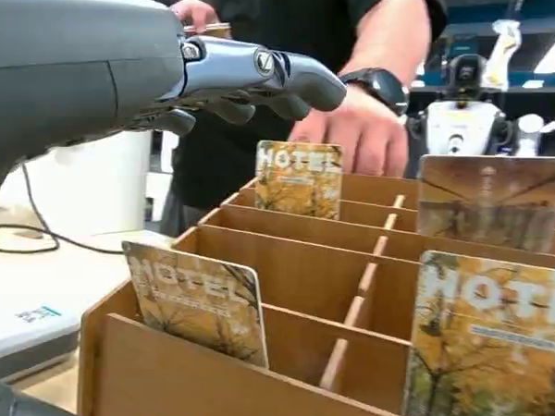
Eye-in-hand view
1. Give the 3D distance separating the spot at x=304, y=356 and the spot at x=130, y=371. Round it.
6 cm
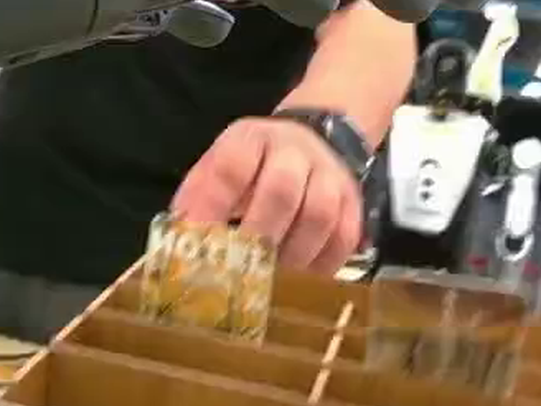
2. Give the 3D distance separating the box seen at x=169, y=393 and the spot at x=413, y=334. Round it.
8 cm
